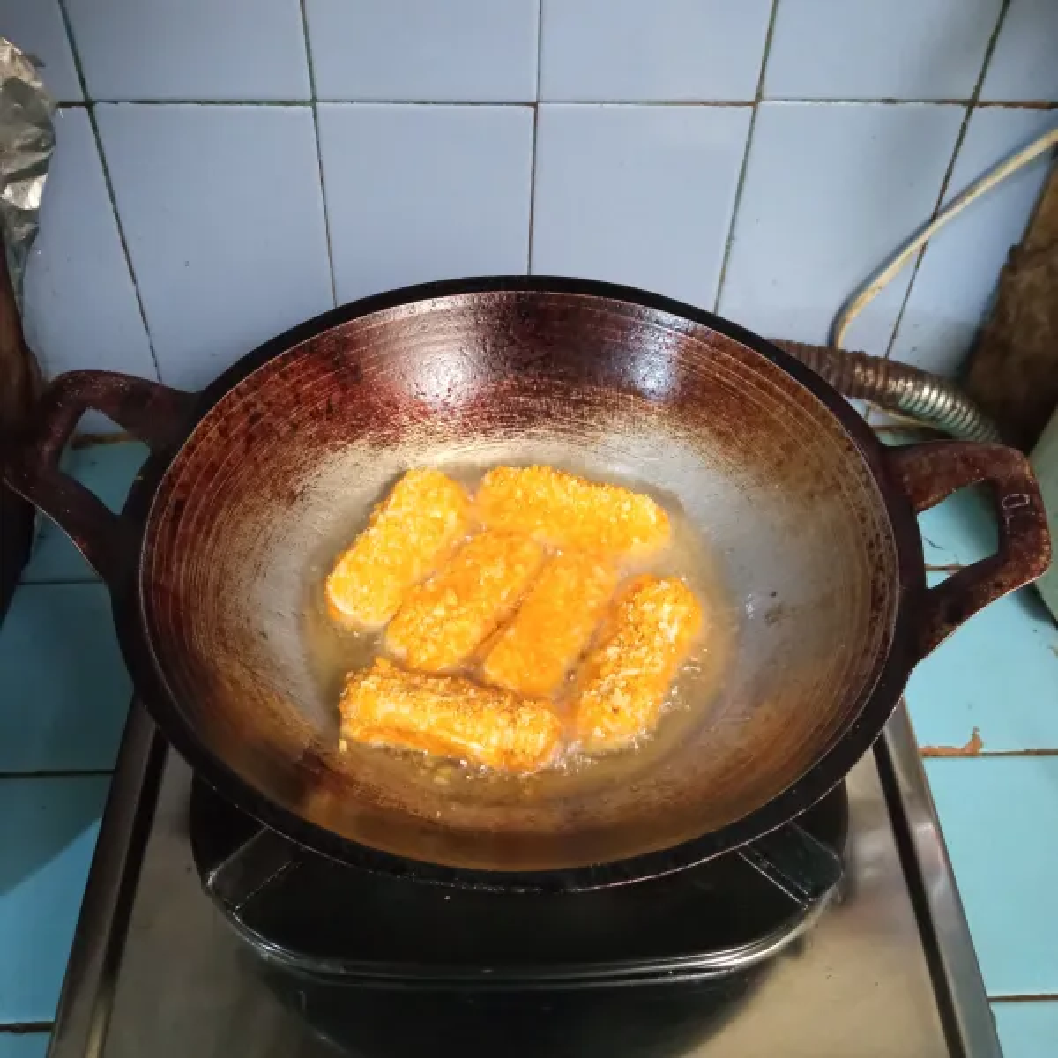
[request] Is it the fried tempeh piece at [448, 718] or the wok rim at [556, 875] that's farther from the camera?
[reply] the fried tempeh piece
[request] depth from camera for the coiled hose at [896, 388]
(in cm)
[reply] 90 cm
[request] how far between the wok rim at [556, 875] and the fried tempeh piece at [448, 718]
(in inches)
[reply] 5 in
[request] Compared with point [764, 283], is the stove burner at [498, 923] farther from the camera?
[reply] no
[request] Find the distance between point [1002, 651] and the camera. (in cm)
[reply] 87 cm
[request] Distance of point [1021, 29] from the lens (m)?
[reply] 0.79 m
